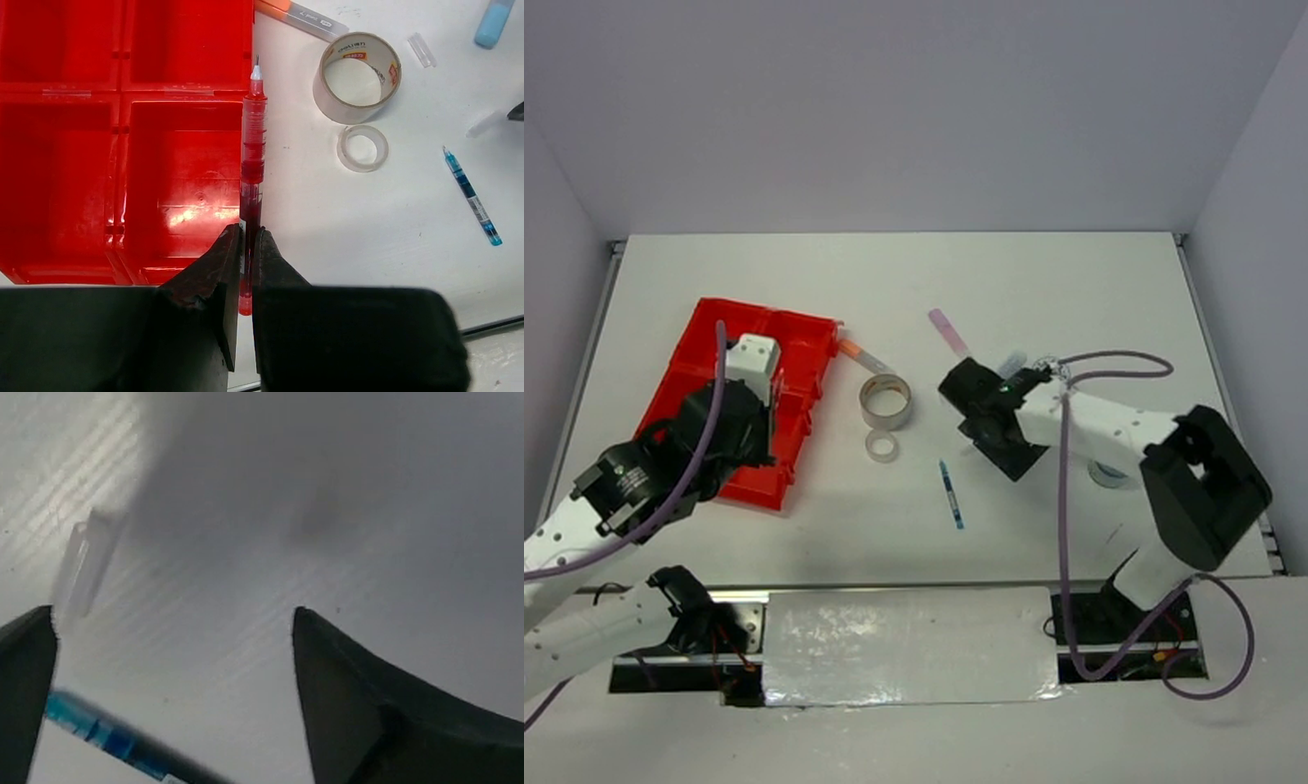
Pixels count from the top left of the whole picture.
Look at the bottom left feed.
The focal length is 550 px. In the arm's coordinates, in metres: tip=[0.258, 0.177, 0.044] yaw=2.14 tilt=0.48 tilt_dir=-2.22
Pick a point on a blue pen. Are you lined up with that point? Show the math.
Blue pen: at (168, 774)
Spot straight below the gripper: (195, 571)
Offset right in the picture ≈ -0.009 m
Offset up in the picture ≈ -0.082 m
Picture right, in the arm's axes = (cos(yaw), sin(yaw)) = (cos(2.14), sin(2.14)) = (-0.539, 0.842)
Picture up, in the arm's axes = (-sin(yaw), cos(yaw)) = (-0.842, -0.539)
Move = offset right × picture right + offset up × picture up = -0.009 × (-0.539, 0.842) + (-0.082) × (-0.842, -0.539) = (0.074, 0.037) m
Goal = tip + move = (0.258, 0.177) + (0.074, 0.037) = (0.332, 0.214) m
Distance to move = √(0.074² + 0.037²) = 0.083 m
Lined up (within 0.02 m)? 0.083 ≥ 0.02, so no
